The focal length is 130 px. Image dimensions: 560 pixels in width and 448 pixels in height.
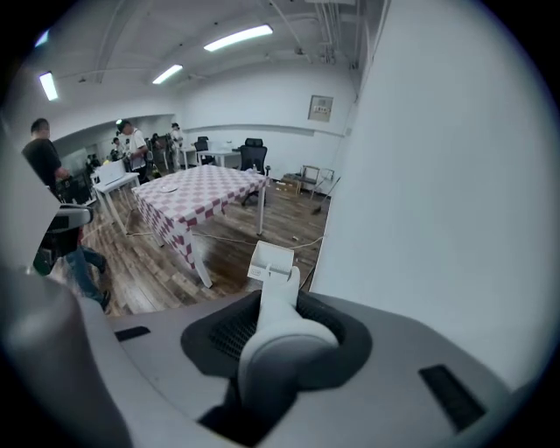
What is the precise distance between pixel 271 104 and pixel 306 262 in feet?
10.98

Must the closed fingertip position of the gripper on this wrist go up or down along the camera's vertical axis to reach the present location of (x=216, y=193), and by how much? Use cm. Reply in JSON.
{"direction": "up", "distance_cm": 28.5}

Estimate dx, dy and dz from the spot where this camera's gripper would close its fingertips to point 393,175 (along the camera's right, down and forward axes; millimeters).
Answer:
(351, -209, 205)

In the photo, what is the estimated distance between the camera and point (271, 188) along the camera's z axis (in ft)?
10.00

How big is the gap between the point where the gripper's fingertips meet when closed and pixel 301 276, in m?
1.26

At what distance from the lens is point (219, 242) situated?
4.904 feet

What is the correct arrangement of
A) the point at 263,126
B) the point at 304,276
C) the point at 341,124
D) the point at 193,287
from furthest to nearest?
the point at 263,126, the point at 341,124, the point at 304,276, the point at 193,287

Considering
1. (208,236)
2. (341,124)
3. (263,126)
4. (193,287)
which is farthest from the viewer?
(263,126)

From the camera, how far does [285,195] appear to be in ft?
9.28

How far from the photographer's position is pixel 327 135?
237.5 centimetres

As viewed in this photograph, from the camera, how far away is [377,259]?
296 mm

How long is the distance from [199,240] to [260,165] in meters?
1.70

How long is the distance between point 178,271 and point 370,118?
82.41 inches

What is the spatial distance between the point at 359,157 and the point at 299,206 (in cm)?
161.9

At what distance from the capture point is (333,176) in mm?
2736

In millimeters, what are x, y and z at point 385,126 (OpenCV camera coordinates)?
(465, -442, 401)

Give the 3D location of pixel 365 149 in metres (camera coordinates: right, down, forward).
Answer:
(0.574, -0.522, 0.718)

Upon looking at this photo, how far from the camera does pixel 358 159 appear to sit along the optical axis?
905 millimetres

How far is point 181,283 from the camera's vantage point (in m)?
1.01

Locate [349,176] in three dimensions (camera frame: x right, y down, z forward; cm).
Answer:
(67.0, -48.5, 113.1)

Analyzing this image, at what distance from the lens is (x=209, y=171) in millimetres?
1296

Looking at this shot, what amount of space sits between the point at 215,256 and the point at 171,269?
490 mm

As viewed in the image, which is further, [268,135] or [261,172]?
[268,135]

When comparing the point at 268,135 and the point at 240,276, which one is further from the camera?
the point at 268,135

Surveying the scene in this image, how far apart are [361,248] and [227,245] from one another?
1392 millimetres

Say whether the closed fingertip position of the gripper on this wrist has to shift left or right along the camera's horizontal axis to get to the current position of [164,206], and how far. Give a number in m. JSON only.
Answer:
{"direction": "left", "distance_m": 0.706}

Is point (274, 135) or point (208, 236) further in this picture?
point (274, 135)
